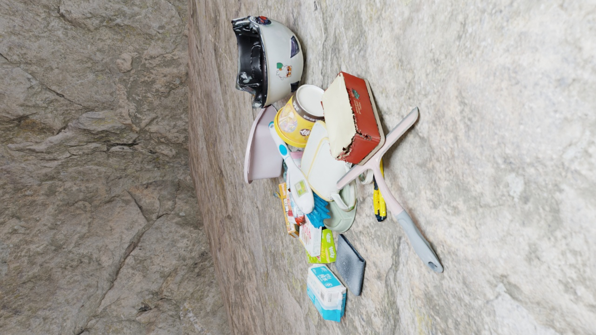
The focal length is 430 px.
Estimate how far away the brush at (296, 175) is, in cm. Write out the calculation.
Edge pixels: (268, 124), (330, 217)
Real span across the view: about 27.3 cm
Span in the image = sqrt((330 - 268)^2 + (217 - 124)^2) = 112 px
Depth = focal length * real span / span in the image = 430 * 27.3 / 112 = 104.8 cm
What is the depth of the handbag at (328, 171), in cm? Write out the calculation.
Edge pixels: (310, 133), (353, 208)
Real span across the view: about 18.5 cm
Span in the image = sqrt((353 - 310)^2 + (208 - 133)^2) = 86 px
Depth = focal length * real span / span in the image = 430 * 18.5 / 86 = 92.5 cm
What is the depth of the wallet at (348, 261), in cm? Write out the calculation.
Edge pixels: (339, 234), (359, 295)
Real span across the view: about 15.0 cm
Span in the image = sqrt((359 - 339)^2 + (295 - 234)^2) = 64 px
Depth = focal length * real span / span in the image = 430 * 15.0 / 64 = 100.8 cm
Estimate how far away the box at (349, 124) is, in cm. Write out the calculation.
Edge pixels: (343, 71), (360, 164)
Real span across the view: about 17.8 cm
Span in the image = sqrt((360 - 343)^2 + (164 - 71)^2) = 95 px
Depth = focal length * real span / span in the image = 430 * 17.8 / 95 = 80.6 cm
